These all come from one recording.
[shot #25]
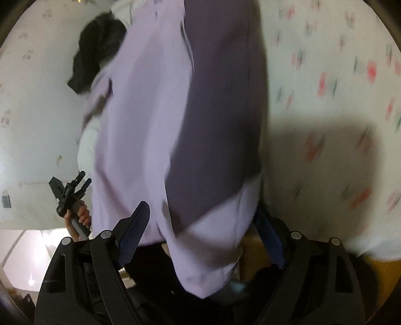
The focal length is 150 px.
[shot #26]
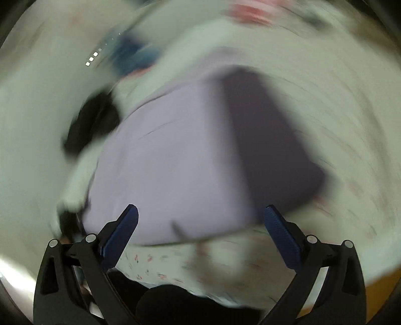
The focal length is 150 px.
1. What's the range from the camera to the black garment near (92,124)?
about 77 cm
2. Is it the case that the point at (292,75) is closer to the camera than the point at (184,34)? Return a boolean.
true
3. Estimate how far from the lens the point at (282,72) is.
about 29 cm
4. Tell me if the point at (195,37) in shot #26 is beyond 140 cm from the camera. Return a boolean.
false
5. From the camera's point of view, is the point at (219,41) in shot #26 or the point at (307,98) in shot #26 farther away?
the point at (219,41) in shot #26
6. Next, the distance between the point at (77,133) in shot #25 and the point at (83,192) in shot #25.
about 67 cm
